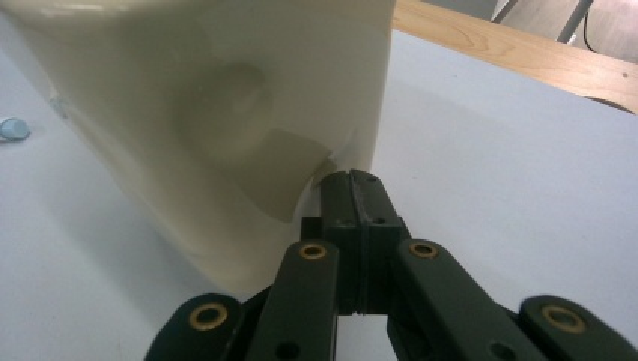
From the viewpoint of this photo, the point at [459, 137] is 6.8 inches away.
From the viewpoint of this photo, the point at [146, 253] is 5.3 inches away.
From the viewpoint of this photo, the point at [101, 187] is 6.2 inches away.
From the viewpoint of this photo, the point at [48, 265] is 5.2 inches away.
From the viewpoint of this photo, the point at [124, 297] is 4.9 inches away.
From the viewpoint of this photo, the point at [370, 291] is 3.0 inches away.
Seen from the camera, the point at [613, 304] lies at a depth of 4.7 inches.
